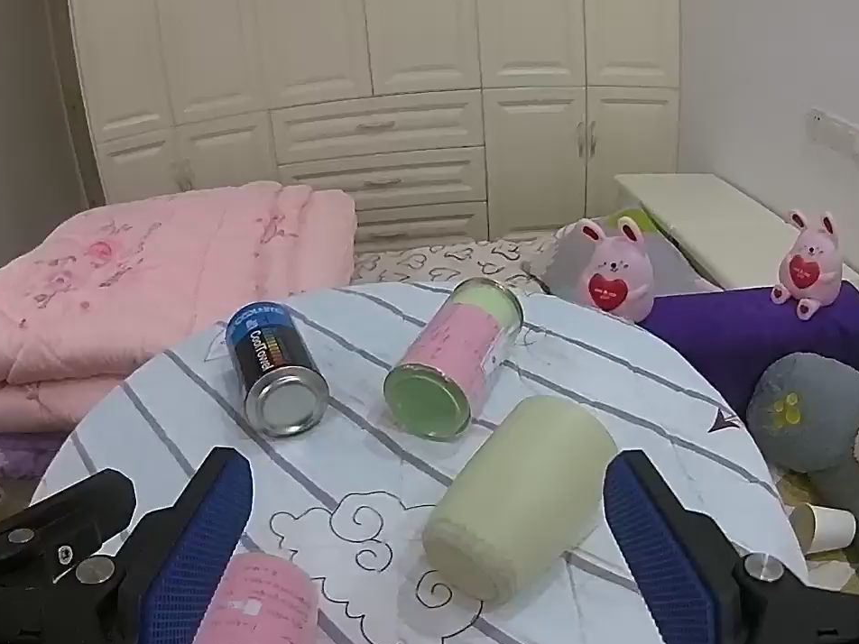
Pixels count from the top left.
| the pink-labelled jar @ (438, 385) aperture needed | 6.4 cm |
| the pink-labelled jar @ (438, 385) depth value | 37.2 cm |
